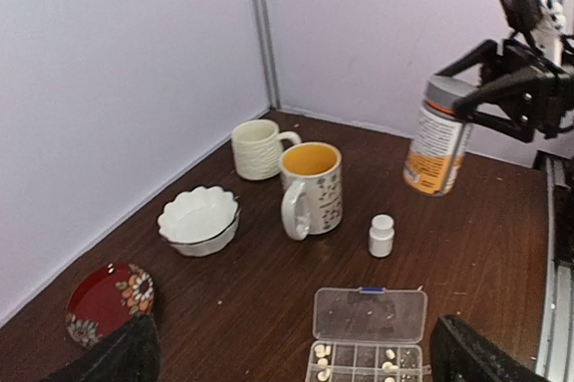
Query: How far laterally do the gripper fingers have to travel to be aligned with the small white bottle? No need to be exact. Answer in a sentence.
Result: My estimate is 0.12 m to the right.
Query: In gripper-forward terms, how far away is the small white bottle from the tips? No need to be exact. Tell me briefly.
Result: Roughly 0.30 m ahead of the tips.
